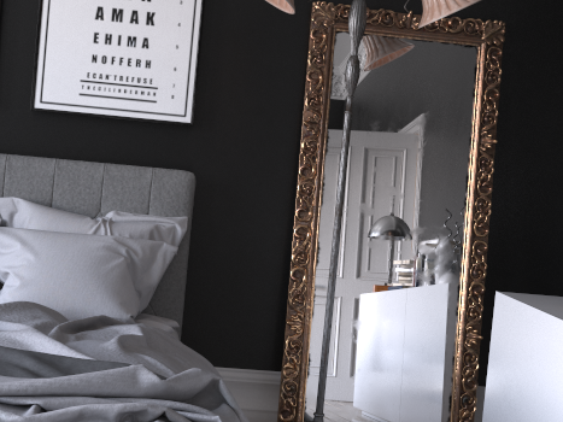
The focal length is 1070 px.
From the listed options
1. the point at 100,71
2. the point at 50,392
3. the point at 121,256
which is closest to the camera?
the point at 50,392

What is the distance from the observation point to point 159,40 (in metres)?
5.19

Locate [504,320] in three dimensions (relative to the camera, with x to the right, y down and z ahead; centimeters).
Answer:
(100, 49, 482)

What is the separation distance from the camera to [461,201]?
17.6 feet

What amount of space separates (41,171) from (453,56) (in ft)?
6.94

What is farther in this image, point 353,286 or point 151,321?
point 353,286

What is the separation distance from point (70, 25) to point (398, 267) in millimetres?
1989

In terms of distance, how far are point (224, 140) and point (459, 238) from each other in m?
1.27

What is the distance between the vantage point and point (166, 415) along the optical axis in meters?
2.82

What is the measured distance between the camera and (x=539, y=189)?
552cm

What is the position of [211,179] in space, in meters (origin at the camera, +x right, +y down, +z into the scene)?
(-0.35, -0.16, 5.31)

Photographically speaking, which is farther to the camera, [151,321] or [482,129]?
[482,129]

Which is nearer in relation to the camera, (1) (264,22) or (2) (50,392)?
(2) (50,392)

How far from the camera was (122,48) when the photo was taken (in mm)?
5169

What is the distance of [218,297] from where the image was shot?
5356 millimetres

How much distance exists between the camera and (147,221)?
5.07 m

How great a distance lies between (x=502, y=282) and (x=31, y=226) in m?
2.39

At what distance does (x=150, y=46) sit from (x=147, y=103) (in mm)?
275

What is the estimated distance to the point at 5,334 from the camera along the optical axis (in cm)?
366

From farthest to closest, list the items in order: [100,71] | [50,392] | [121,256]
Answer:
[100,71] > [121,256] > [50,392]

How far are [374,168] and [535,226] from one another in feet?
3.03

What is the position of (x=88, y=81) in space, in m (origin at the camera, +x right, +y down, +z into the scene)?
(-0.93, -0.63, 5.16)

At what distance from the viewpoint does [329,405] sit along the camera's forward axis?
5.26m
